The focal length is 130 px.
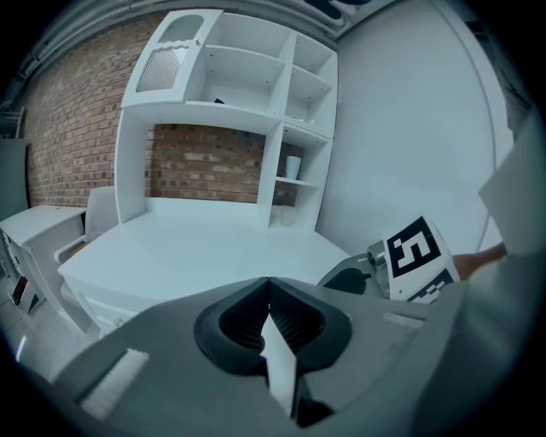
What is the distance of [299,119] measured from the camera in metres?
0.737

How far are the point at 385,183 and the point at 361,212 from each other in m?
0.244

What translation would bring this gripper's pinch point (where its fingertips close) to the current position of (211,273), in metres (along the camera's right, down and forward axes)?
(-0.164, 0.092, 0.187)

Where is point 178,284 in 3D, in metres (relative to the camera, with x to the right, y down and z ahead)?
(-0.212, 0.154, 0.236)

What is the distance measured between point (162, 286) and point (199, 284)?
86 millimetres

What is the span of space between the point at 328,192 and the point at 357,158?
0.368m

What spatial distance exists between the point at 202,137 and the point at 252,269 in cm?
79.9

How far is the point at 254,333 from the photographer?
0.082m

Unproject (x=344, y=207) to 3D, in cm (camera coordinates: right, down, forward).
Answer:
(55.0, -7.1, 90.5)

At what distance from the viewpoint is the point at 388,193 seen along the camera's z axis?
1.950 feet

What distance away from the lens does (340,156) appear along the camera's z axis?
91.6 centimetres

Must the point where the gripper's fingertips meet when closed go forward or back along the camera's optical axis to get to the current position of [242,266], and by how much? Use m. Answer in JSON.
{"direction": "forward", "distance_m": 0.238}

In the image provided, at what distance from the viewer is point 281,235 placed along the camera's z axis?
0.604m

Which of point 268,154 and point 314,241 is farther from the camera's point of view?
point 268,154

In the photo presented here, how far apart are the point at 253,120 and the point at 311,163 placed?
0.411 meters

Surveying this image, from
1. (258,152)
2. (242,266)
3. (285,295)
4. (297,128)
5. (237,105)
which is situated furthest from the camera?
(258,152)

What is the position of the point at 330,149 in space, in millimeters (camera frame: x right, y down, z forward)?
(315, -364, 613)

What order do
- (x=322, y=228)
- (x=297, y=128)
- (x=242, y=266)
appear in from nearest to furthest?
1. (x=242, y=266)
2. (x=297, y=128)
3. (x=322, y=228)

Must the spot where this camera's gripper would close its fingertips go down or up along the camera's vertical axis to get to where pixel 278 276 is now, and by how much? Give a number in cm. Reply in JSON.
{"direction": "down", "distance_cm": 10.8}

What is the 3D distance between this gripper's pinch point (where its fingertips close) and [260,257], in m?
0.312

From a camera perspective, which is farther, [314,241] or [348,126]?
[348,126]

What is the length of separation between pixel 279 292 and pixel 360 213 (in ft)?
2.998

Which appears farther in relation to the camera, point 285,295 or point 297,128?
point 297,128

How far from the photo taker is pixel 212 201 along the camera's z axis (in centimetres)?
72.7

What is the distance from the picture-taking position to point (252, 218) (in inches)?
30.55

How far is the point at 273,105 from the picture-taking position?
540 millimetres

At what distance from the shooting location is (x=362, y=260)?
0.539 feet
